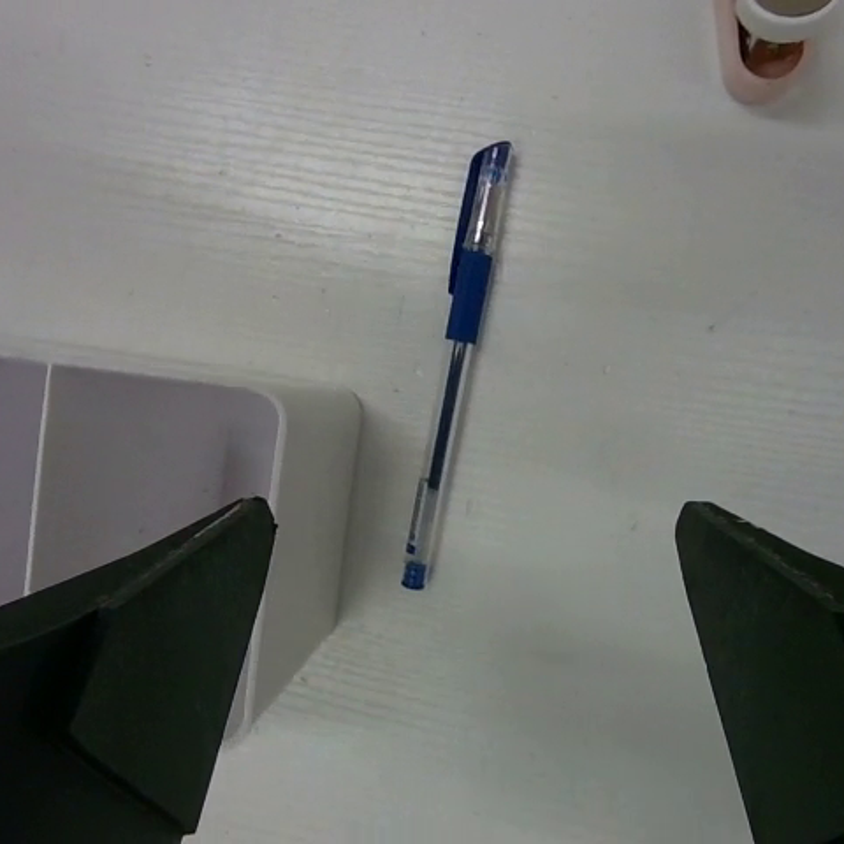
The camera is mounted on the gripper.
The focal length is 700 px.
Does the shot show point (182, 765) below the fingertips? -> Yes.
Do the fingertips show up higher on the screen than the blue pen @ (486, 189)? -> No.
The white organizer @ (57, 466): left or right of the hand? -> It's left for the white organizer @ (57, 466).
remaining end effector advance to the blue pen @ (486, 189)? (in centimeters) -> 12 centimeters in the pointing direction.
